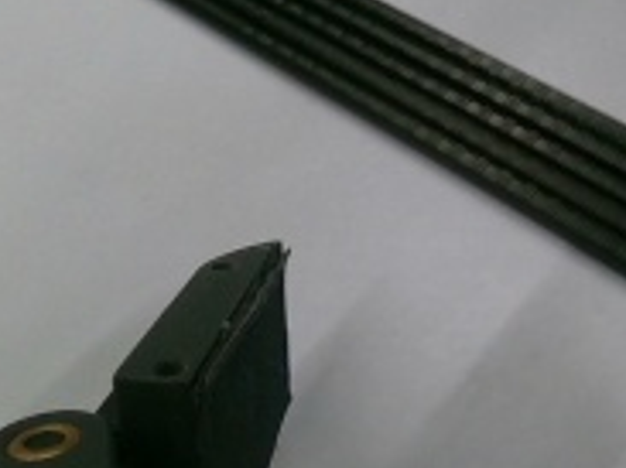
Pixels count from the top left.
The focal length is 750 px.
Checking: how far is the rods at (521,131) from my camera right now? Approx. 5.4in
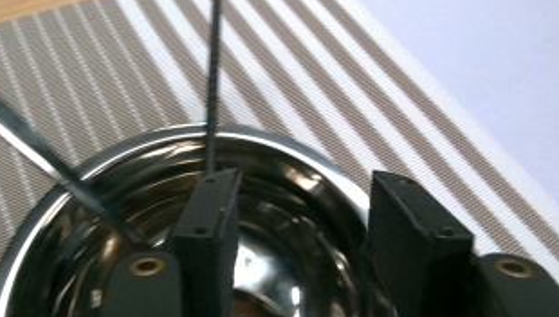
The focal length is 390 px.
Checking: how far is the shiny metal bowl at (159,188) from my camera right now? Approx. 6.3in
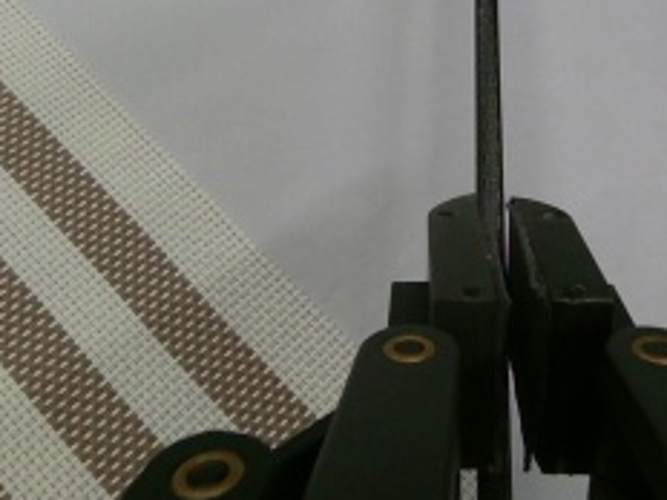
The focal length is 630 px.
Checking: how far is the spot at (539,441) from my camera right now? Approx. 3.0in
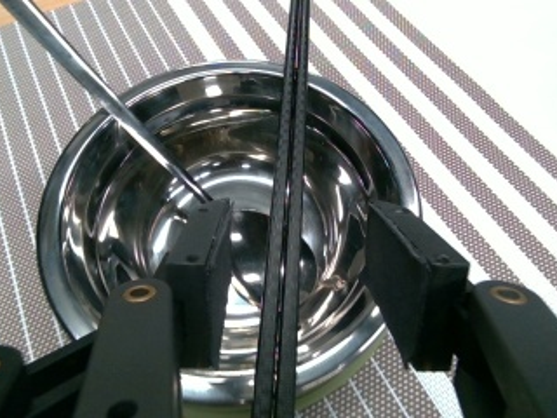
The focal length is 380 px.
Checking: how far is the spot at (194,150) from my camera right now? Approx. 7.2in
